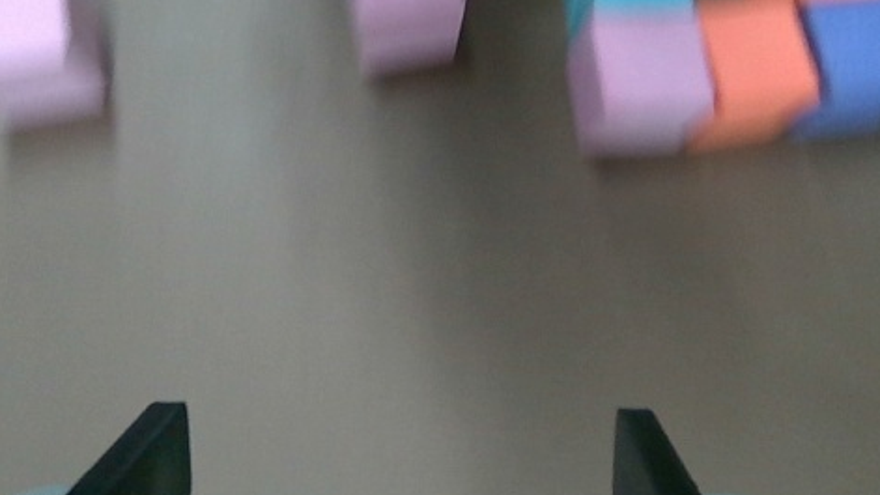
### Which way should a virtual pan shift the view, left or right, so that the pink block @ column 641, row 90 drifts toward the edge?
left

### Suppose someone at the camera is told the pink cube @ column 19, row 47 is leftward of the pink block @ column 641, row 90. Were they told the truth?
yes

